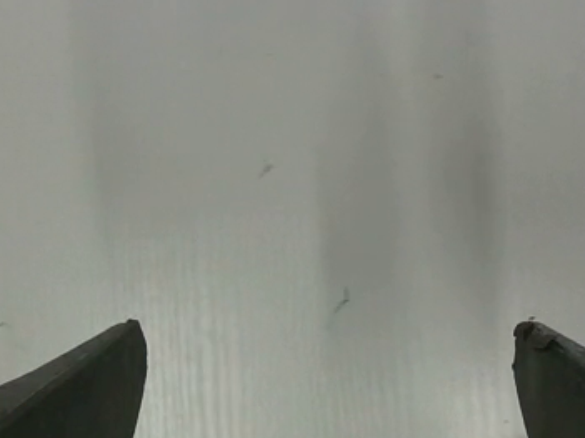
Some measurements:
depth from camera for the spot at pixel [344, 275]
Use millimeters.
241
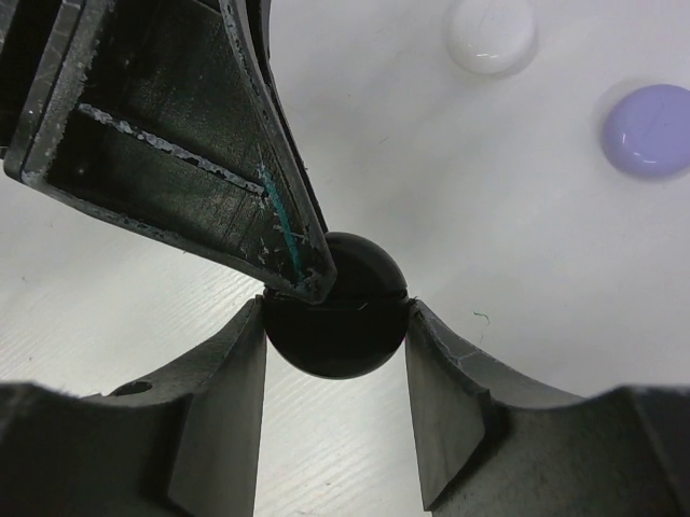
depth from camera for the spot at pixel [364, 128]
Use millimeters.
266
